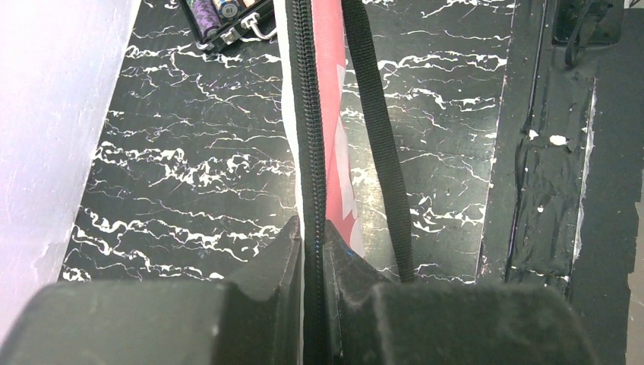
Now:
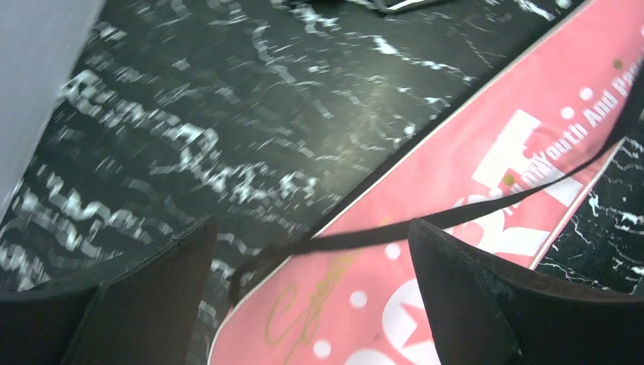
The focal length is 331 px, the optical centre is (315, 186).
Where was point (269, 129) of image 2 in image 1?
[214, 133]
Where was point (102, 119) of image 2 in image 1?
[117, 164]
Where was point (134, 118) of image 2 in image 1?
[135, 157]
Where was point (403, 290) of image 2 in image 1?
hidden
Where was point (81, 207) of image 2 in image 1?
[110, 226]
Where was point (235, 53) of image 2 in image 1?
[186, 97]
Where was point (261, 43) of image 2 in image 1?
[200, 85]
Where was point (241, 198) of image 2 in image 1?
[206, 182]
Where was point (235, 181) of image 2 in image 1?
[199, 173]
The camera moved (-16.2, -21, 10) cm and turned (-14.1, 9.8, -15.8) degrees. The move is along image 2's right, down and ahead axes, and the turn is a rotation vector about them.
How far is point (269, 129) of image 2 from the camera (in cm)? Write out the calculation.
Match in image 1: (214, 133)
Lens distortion: small
Without the rotation = (214, 133) rotated by (14.1, -9.8, 15.8) degrees = (170, -2)
Shift in y = -2 − 129 = -131 px
Pixels from centre = -2 − 186 = -188 px
Depth = (focal length × move down − pixels from centre × move ahead) / shift = (331 × (-21) − (-188) × 10) / (-131) = (-6951 − (-1880)) / (-131) = -5071 / (-131) = 38.7 cm
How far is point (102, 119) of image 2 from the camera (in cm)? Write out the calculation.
Match in image 1: (117, 164)
Lens distortion: small
Without the rotation = (117, 164) rotated by (14.1, -9.8, 15.8) degrees = (41, -4)
Shift in y = -4 − 119 = -123 px
Pixels from centre = -4 − 186 = -190 px
Depth = (focal length × move down − pixels from centre × move ahead) / shift = (331 × (-21) − (-190) × 10) / (-123) = (-6951 − (-1900)) / (-123) = -5051 / (-123) = 41.1 cm
